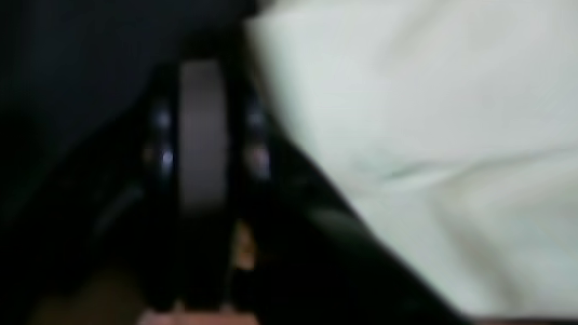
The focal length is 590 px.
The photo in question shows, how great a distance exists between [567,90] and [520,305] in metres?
0.07

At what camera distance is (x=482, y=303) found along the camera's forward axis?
7.91 inches

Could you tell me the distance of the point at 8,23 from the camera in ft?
0.67

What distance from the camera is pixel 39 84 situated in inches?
8.17

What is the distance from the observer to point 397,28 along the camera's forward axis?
0.17 metres

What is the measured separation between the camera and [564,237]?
19.8 cm

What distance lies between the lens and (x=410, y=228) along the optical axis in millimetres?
196

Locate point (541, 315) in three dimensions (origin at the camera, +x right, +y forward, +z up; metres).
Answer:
(0.078, 0.202, -0.048)

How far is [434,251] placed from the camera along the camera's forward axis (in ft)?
0.65

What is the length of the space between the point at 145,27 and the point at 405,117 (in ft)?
0.30

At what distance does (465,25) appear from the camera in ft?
0.58

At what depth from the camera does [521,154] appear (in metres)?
0.19

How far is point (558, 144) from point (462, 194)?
0.03 meters

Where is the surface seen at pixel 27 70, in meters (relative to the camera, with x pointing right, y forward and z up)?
(-0.098, 0.207, 0.034)

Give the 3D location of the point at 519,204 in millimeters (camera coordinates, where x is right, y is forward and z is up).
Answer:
(69, 196, -12)
